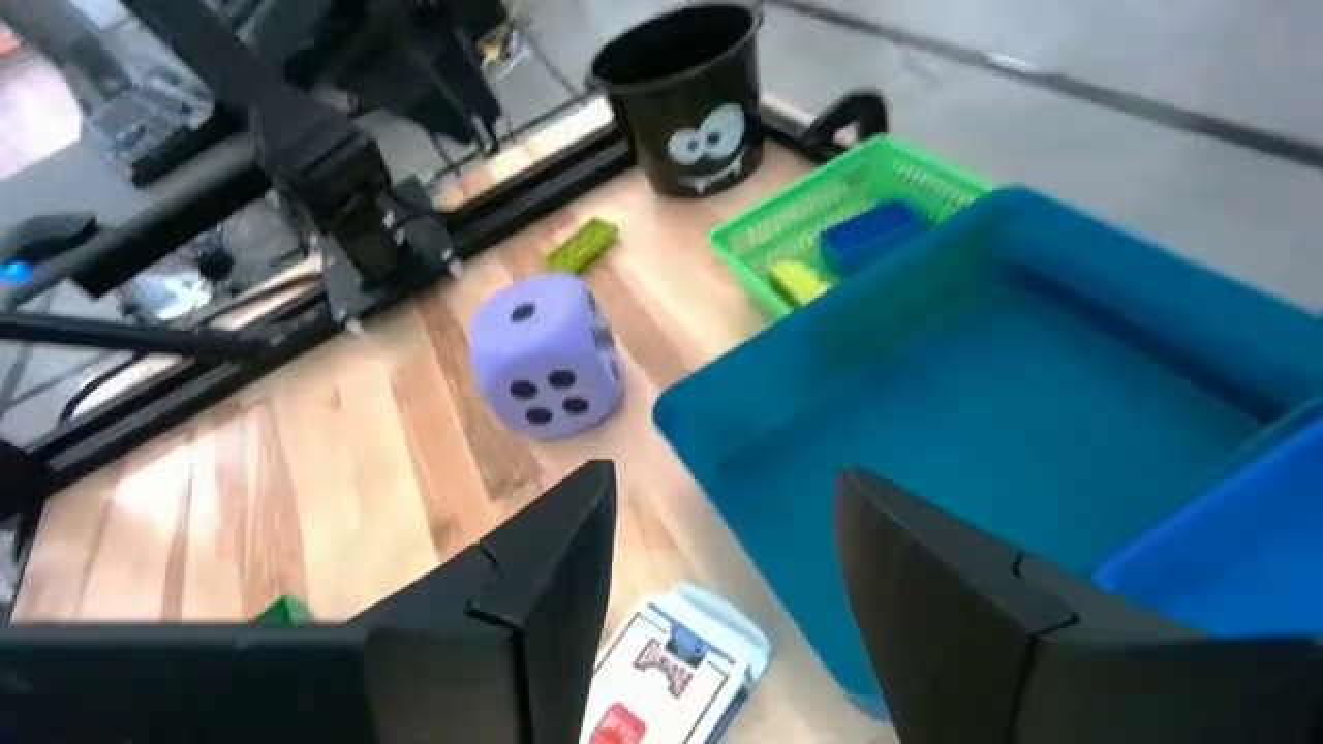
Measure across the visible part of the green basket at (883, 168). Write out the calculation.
Actual size ~ 15.7 cm
Edges: (737, 279), (935, 159)
Size in pixels = sqrt((935 - 737)**2 + (279 - 159)**2) = 232 px
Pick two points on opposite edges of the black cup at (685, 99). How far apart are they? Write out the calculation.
Actual size ~ 12.0 cm
Edges: (611, 101), (757, 99)
Size in pixels = sqrt((757 - 611)**2 + (101 - 99)**2) = 146 px
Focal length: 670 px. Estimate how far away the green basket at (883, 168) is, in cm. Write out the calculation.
Depth = focal length * actual size / size in pixels = 670 * 15.7 / 232 = 45.3 cm
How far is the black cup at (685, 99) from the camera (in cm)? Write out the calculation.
Depth = focal length * actual size / size in pixels = 670 * 12.0 / 146 = 55.1 cm
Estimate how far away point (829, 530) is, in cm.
35.5
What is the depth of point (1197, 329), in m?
0.325
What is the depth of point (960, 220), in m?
0.384
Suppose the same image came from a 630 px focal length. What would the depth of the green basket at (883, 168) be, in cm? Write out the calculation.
Depth = focal length * actual size / size in pixels = 630 * 15.7 / 232 = 42.6 cm
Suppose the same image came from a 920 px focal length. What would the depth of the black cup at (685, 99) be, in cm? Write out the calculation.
Depth = focal length * actual size / size in pixels = 920 * 12.0 / 146 = 75.6 cm
